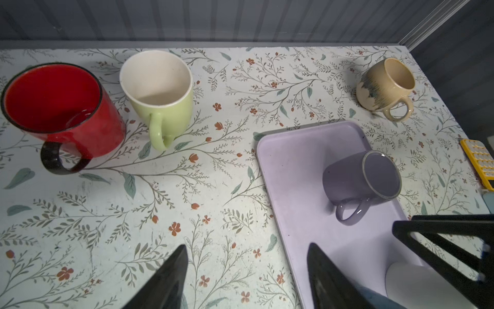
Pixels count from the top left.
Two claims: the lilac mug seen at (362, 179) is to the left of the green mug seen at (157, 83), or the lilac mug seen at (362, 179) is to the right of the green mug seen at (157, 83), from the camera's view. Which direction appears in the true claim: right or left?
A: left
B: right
B

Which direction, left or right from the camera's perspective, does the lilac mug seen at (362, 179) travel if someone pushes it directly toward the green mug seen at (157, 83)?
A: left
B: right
A

